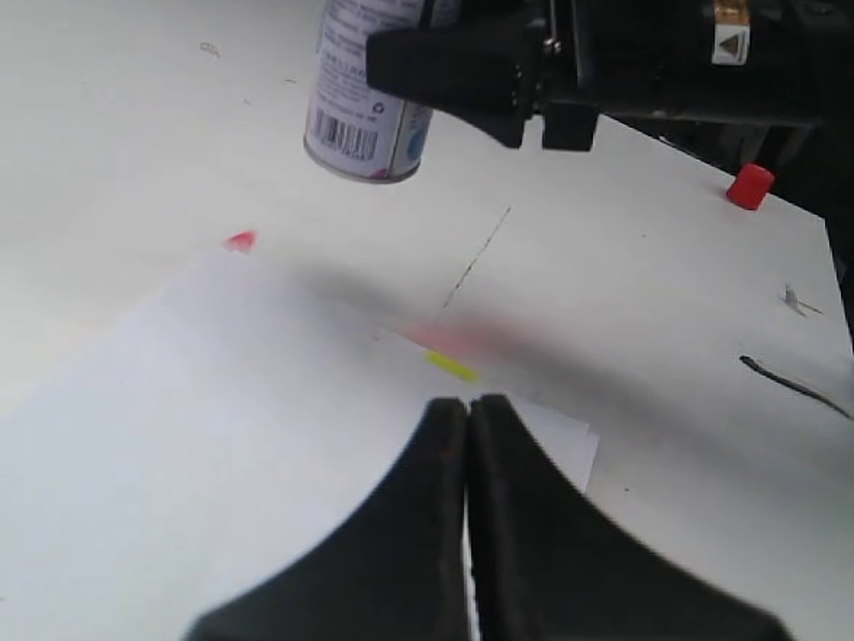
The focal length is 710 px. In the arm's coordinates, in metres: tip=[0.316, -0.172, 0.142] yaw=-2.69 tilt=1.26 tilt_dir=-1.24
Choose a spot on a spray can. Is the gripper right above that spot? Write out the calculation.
Spray can: pixel (364, 102)
Spot straight below the gripper: below the picture
Offset right in the picture ≈ -0.030 m
Offset up in the picture ≈ 0.186 m
Picture right, in the arm's axes = (cos(yaw), sin(yaw)) = (cos(-2.69), sin(-2.69)) = (-0.900, -0.436)
Picture up, in the arm's axes = (-sin(yaw), cos(yaw)) = (0.436, -0.900)
Move = offset right * picture right + offset up * picture up = -0.030 * (-0.900, -0.436) + 0.186 * (0.436, -0.900) = (0.108, -0.154) m
New position = tip + move = (0.316, -0.172) + (0.108, -0.154) = (0.424, -0.326) m
Distance to move = sqrt(0.108^2 + (-0.154)^2) = 0.188 m
Lined up (within 0.02 m)? 0.188 >= 0.02, so no
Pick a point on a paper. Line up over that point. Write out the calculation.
Paper: pixel (190, 450)
Spot straight below the gripper: below the picture
Offset right in the picture ≈ -0.055 m
Offset up in the picture ≈ 0.110 m
Picture right, in the arm's axes = (cos(yaw), sin(yaw)) = (cos(-2.69), sin(-2.69)) = (-0.900, -0.436)
Picture up, in the arm's axes = (-sin(yaw), cos(yaw)) = (0.436, -0.900)
Move = offset right * picture right + offset up * picture up = -0.055 * (-0.900, -0.436) + 0.110 * (0.436, -0.900) = (0.097, -0.075) m
New position = tip + move = (0.316, -0.172) + (0.097, -0.075) = (0.413, -0.247) m
Distance to move = sqrt(0.097^2 + (-0.075)^2) = 0.123 m
Lined up to begin with (within 0.02 m)? 0.123 >= 0.02, so no
